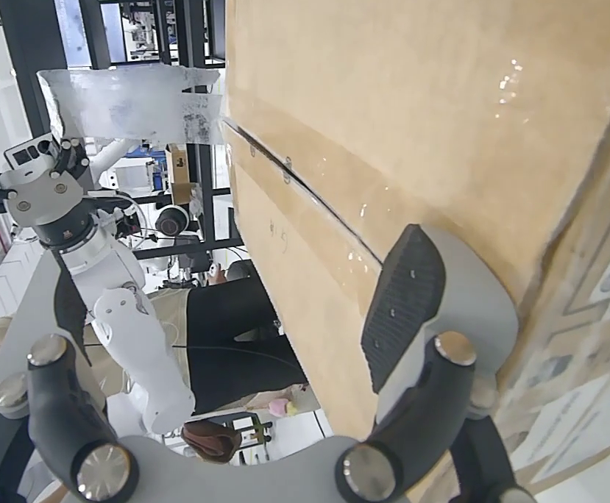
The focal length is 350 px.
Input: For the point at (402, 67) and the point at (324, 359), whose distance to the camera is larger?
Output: the point at (324, 359)
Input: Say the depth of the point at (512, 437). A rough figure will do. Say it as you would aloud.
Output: twelve centimetres
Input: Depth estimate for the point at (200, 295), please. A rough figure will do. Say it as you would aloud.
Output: ninety-four centimetres
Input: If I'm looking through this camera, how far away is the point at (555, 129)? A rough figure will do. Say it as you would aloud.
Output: seven centimetres
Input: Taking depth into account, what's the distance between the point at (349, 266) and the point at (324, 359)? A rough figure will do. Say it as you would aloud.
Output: eight centimetres
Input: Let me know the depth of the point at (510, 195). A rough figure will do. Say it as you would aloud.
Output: eight centimetres
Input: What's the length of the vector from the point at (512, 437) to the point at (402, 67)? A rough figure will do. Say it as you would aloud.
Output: eleven centimetres
